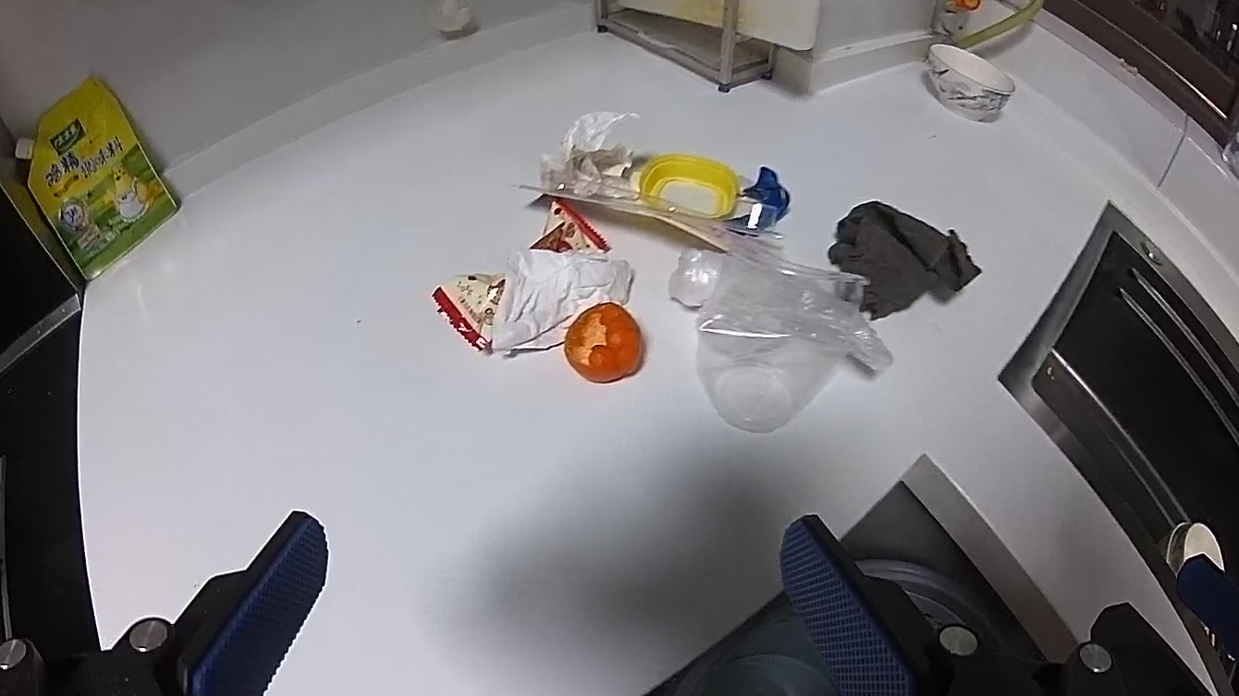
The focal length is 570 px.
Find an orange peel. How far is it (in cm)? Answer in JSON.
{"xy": [602, 341], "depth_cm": 30.5}
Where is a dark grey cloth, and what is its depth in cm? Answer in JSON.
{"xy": [902, 256], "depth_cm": 31.1}
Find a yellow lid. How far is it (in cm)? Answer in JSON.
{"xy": [690, 186], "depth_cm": 42.0}
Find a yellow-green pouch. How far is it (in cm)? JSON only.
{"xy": [92, 183], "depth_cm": 39.3}
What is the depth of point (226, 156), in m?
0.488
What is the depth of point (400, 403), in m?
0.320
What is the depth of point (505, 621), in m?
0.245
